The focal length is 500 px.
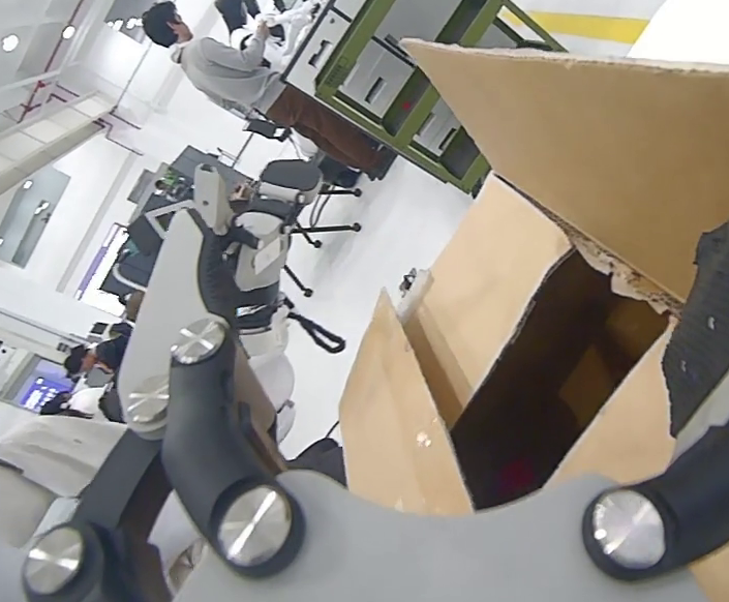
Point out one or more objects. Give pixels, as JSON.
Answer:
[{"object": "box", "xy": [546, 405]}]

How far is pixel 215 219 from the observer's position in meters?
0.39

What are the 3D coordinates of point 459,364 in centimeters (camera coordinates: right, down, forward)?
(6.0, 4.1, 33.4)

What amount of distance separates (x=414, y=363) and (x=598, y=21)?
1846 millimetres

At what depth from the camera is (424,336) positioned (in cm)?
37.9

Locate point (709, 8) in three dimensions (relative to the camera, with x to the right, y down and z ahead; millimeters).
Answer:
(348, -292, 399)

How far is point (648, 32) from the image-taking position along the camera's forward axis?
0.47 meters

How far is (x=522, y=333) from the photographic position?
0.30 metres

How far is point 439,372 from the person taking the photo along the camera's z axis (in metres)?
0.35

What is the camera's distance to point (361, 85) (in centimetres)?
182.7

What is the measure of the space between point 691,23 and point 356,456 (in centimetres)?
52.5

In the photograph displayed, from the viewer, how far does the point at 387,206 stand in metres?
2.80

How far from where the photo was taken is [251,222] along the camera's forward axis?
1.498ft
